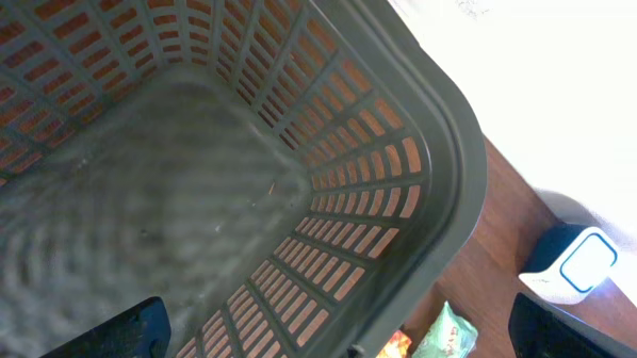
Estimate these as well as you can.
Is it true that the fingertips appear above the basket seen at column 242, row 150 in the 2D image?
No
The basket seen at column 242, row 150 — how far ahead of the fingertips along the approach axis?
326 mm
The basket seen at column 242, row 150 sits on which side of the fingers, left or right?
Left
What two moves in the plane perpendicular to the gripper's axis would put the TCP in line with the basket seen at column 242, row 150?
121 mm to the left, 66 mm down
